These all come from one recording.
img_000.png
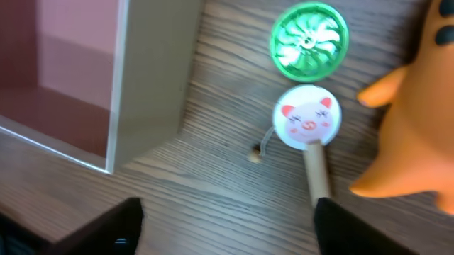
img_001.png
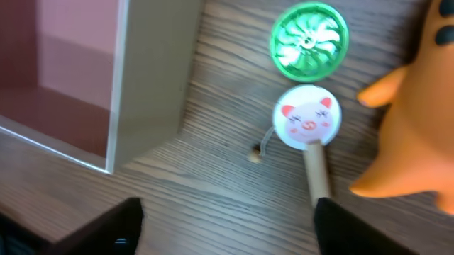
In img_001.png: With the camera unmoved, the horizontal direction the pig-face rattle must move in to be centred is left.
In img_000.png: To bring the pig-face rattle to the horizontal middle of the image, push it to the left.
